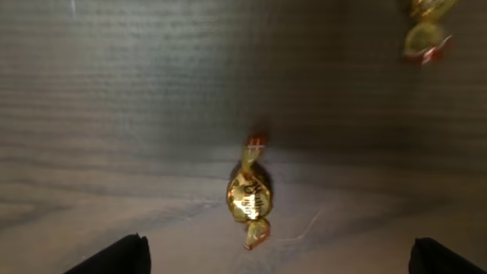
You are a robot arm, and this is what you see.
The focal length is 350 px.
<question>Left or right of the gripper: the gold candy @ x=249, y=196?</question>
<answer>Left, that's it.</answer>
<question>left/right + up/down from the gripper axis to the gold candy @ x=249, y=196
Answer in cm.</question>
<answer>The gripper should go 1.7 cm to the left and 2.5 cm down.</answer>
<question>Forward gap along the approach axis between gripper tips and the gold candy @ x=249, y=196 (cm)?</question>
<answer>5.0 cm ahead.</answer>
